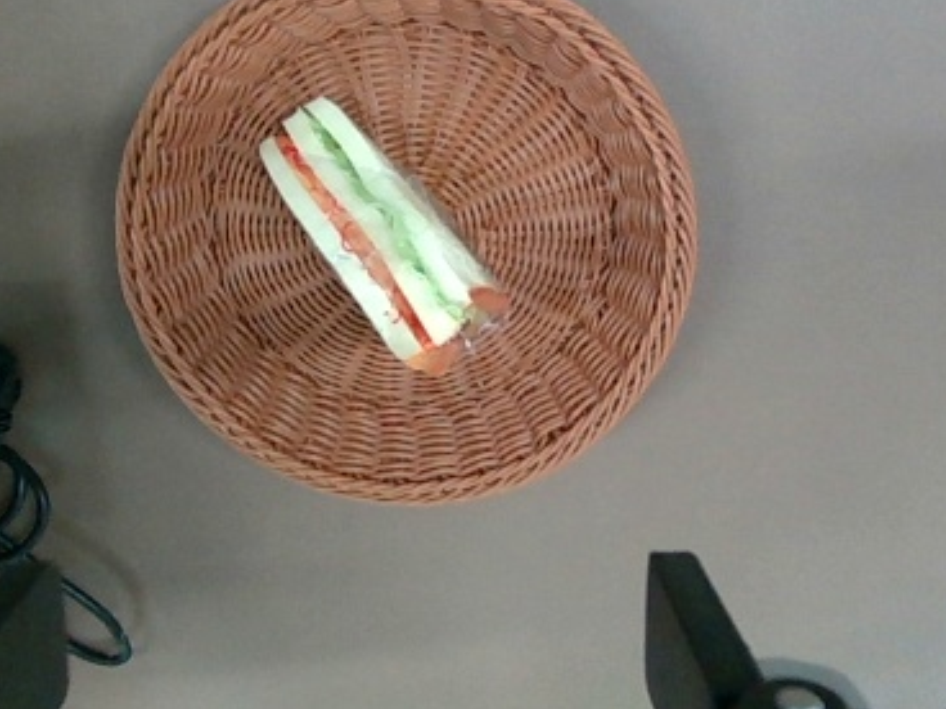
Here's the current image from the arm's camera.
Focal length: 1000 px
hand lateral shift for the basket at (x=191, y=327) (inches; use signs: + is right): -5.8
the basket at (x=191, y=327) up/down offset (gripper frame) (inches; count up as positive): -2.3
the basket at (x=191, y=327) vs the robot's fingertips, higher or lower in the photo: higher
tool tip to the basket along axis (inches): 14.3
